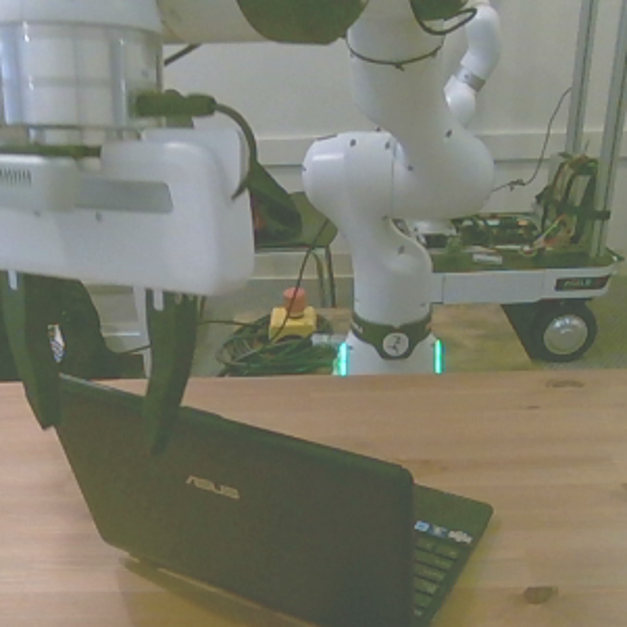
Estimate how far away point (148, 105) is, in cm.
40.3
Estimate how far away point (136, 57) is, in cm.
39.6
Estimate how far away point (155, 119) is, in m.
0.406
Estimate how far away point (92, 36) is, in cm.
38.1
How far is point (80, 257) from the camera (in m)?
0.437
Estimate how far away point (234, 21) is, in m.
0.444
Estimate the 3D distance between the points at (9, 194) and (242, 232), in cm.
14.5
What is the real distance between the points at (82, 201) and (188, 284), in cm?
7.9
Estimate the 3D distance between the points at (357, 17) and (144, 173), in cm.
15.5
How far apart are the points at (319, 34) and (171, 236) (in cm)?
14.5
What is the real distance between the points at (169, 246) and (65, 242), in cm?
7.0
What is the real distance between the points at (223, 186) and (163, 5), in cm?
13.7
